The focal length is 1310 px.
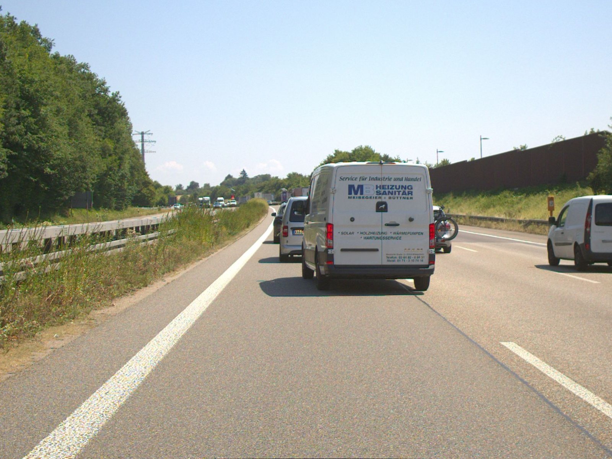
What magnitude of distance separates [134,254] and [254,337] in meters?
11.1

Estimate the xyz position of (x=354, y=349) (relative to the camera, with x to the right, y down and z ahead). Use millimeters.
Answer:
(517, 1283, 14179)

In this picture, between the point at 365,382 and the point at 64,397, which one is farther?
the point at 365,382

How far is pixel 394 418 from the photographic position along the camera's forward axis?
9693 mm

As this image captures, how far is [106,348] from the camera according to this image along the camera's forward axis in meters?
14.2

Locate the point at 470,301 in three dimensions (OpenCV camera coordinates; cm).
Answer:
(266, 115, 2121)

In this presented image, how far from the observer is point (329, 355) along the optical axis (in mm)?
13576

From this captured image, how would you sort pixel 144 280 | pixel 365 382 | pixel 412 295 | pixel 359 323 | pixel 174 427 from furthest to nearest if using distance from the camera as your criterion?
pixel 144 280
pixel 412 295
pixel 359 323
pixel 365 382
pixel 174 427

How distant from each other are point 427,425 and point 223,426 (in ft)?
4.75

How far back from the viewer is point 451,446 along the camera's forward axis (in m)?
8.50

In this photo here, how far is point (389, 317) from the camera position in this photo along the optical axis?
18275 millimetres

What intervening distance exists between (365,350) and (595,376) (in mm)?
2879

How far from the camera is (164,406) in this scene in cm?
1005

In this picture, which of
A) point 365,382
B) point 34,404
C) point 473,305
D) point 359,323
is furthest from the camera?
point 473,305

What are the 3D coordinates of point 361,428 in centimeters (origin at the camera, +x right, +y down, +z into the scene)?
(39, 138, 912)

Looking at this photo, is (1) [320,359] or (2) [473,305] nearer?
(1) [320,359]

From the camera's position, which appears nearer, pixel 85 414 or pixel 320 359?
pixel 85 414

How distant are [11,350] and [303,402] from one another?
182 inches

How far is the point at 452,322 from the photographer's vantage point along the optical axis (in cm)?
1744

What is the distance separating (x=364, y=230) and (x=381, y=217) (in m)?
0.36

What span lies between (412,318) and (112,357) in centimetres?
564

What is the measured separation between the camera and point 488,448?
27.7ft

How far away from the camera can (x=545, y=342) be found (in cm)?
1503
